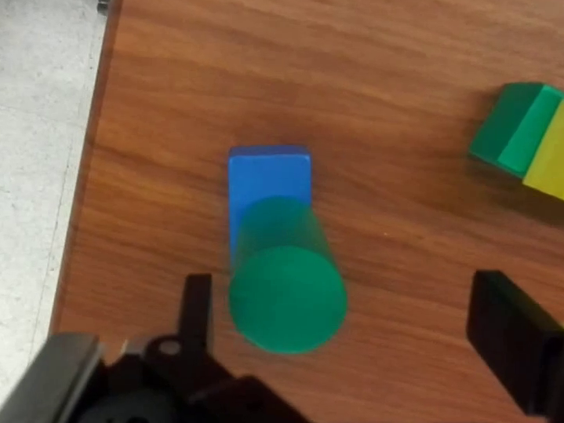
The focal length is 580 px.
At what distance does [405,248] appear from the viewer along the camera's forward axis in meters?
0.233

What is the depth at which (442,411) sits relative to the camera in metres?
0.248

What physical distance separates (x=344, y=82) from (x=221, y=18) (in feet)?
0.166

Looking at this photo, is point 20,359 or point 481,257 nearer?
point 481,257

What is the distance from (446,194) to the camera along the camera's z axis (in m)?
0.228

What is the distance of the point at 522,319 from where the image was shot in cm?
13.9

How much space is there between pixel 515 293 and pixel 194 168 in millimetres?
126

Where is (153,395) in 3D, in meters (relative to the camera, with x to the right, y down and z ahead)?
(-0.025, 0.035, 0.107)

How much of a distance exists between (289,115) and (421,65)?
5.2 cm

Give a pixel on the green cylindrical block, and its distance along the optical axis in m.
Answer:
(289, 299), 0.137 m

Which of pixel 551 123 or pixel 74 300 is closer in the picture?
pixel 551 123

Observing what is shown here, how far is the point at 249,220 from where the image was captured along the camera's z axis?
17.9cm

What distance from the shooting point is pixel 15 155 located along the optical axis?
0.982m

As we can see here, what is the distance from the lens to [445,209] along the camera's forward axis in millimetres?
230

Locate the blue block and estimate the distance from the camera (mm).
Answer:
(268, 169), 193 mm

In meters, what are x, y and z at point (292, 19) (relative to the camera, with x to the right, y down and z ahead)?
(0.004, -0.070, 0.212)

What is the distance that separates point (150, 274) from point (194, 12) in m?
0.103

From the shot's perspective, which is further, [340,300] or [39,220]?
[39,220]

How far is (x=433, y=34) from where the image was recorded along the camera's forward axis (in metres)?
0.215
